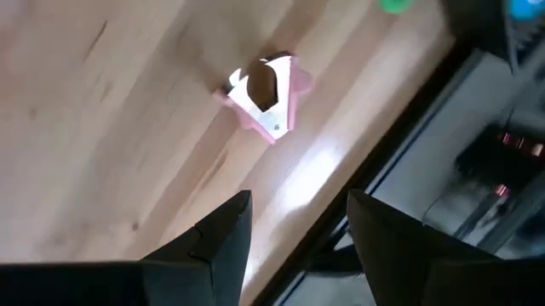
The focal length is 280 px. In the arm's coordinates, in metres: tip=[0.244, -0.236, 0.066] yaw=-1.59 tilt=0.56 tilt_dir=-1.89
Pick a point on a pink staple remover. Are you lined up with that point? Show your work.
Pink staple remover: pixel (273, 121)
Going straight down, the gripper lands at: (229, 130)
Error right in the image ≈ 0.024 m
Error up in the image ≈ 0.004 m
Image right, in the arm's axes = (cos(yaw), sin(yaw)) = (cos(-1.59), sin(-1.59)) = (-0.019, -1.000)
Image up, in the arm's axes = (-sin(yaw), cos(yaw)) = (1.000, -0.019)
Move = error right · image right + error up · image up = 0.024 · (-0.019, -1.000) + 0.004 · (1.000, -0.019) = (0.004, -0.024) m
New position = tip + move = (0.244, -0.236) + (0.004, -0.024) = (0.248, -0.260) m
Length of the move = √(0.004² + (-0.024)²) = 0.024 m
Lined up (within 0.02 m)? 0.024 ≥ 0.02, so no
